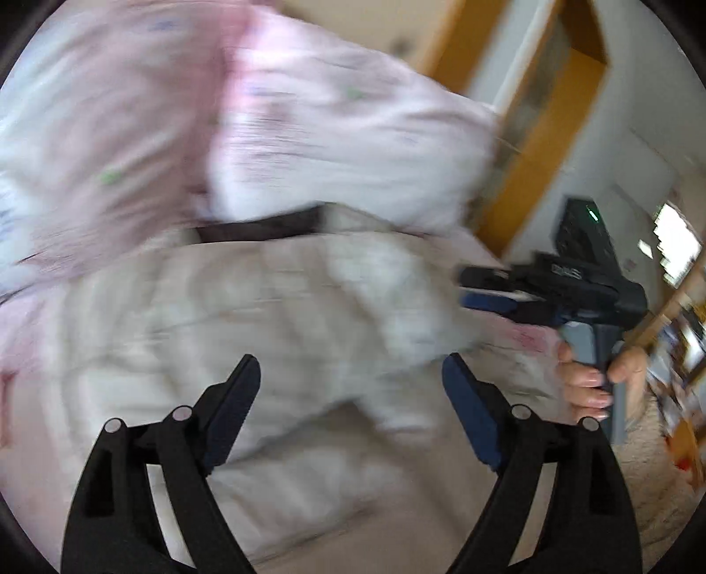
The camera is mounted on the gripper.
Question: Which one is closer up, the spot at (288, 69) or the spot at (471, 401)?
Options: the spot at (471, 401) | the spot at (288, 69)
Answer: the spot at (471, 401)

Question: Depth reading at the spot at (193, 205)?
Options: 5.5 inches | 12.0 inches
Answer: 12.0 inches

Question: Could you estimate how far the spot at (483, 414) is from the camera?
Options: 5.7 inches | 7.9 inches | 2.9 inches | 4.0 inches
Answer: 2.9 inches

